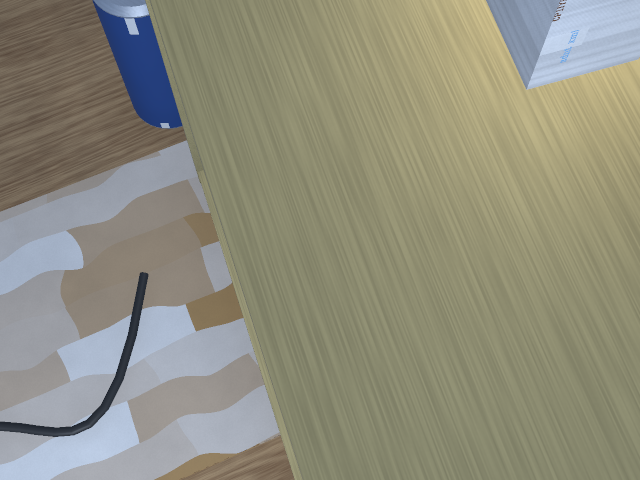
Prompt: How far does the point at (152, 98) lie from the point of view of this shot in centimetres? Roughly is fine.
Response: 59 cm

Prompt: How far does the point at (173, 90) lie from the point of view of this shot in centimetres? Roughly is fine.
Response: 50 cm

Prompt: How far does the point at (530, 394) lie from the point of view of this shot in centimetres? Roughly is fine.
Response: 26 cm

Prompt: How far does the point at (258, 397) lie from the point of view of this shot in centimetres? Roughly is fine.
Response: 55 cm

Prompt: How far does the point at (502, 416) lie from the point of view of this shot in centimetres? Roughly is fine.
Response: 25 cm

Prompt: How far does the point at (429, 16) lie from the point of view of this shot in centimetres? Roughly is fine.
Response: 31 cm

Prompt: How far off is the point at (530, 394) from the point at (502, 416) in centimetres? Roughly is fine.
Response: 1 cm

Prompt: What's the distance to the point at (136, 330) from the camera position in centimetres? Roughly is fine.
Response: 57 cm

